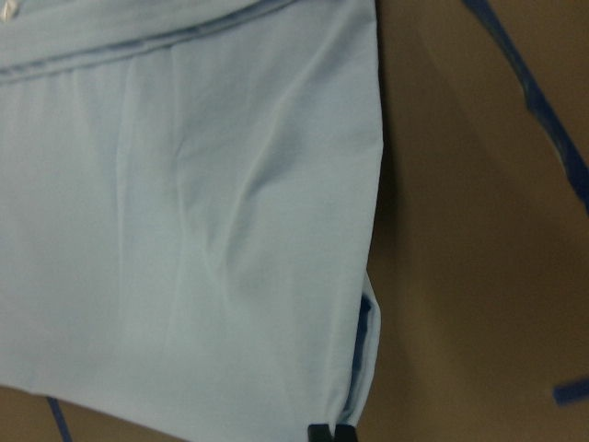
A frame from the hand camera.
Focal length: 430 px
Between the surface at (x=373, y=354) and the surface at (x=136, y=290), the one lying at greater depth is the surface at (x=136, y=290).
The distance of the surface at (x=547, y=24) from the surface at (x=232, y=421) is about 270 millimeters.
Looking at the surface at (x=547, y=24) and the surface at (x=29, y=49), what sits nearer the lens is the surface at (x=547, y=24).
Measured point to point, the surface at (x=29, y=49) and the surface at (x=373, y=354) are 335 millimeters apart.
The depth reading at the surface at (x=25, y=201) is 336 millimeters.
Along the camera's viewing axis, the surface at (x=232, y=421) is 247 millimeters out.
